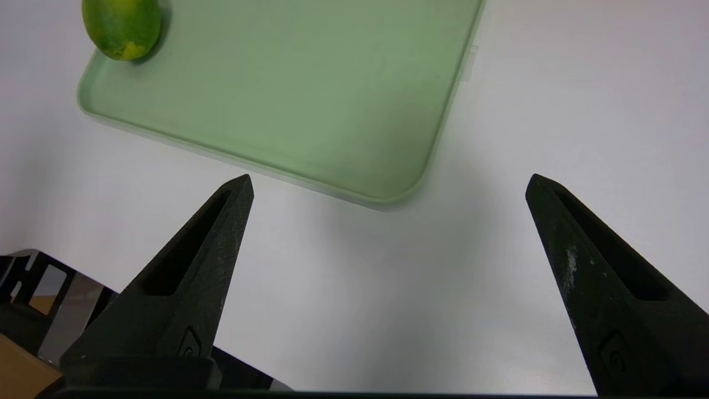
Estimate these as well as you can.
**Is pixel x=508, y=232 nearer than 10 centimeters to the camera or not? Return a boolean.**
false

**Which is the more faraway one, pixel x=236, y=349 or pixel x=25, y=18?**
pixel x=25, y=18

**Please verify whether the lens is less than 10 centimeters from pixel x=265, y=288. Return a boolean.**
false

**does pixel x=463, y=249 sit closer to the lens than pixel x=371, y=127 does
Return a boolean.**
true

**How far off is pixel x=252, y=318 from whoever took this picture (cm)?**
roughly 27.4 centimeters

